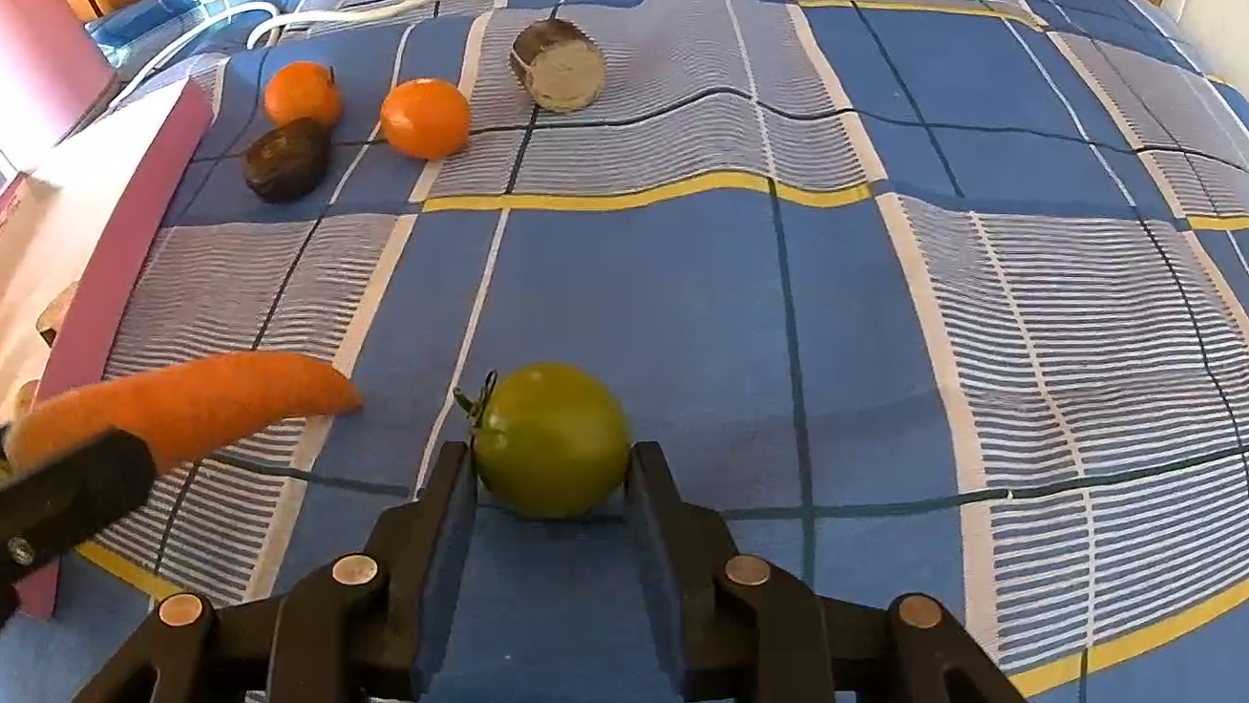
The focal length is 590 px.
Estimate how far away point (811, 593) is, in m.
0.070
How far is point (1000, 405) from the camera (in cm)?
11.7
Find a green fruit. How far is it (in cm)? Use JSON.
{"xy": [548, 429], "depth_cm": 11.0}
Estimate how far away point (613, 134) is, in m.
0.216
